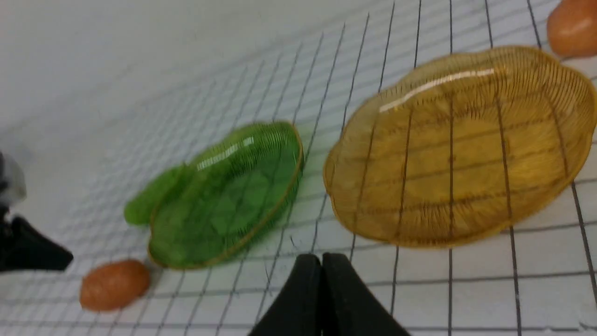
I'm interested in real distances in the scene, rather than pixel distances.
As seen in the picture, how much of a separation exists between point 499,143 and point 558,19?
13.2 cm

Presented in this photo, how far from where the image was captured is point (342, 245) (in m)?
0.43

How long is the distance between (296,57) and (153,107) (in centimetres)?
45.3

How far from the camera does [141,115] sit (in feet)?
3.56

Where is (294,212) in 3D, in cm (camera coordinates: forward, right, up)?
(50.8, -1.6, -4.4)

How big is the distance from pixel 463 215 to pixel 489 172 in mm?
52

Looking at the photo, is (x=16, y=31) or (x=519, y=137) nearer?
(x=519, y=137)

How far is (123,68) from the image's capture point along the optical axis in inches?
38.56

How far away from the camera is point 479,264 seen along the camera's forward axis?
1.116ft

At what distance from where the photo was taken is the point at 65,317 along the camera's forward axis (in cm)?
66.1

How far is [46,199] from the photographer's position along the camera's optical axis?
3.493 feet

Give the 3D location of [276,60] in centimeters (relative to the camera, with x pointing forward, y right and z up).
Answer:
(85.8, -6.2, 23.4)

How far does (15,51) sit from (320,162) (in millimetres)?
846

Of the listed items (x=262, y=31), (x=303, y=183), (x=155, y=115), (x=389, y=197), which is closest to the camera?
(x=389, y=197)

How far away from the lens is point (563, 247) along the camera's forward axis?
314 millimetres

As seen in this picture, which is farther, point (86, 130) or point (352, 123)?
point (86, 130)

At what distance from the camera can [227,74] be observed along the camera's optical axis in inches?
37.11

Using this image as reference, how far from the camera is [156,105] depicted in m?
1.07

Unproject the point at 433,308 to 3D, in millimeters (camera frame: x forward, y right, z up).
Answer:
(337, 100, -105)

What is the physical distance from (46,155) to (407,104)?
1237mm

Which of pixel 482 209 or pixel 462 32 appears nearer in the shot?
pixel 482 209

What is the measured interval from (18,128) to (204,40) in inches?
28.08

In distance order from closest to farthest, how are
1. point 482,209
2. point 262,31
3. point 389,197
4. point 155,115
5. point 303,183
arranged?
point 482,209 < point 389,197 < point 303,183 < point 262,31 < point 155,115
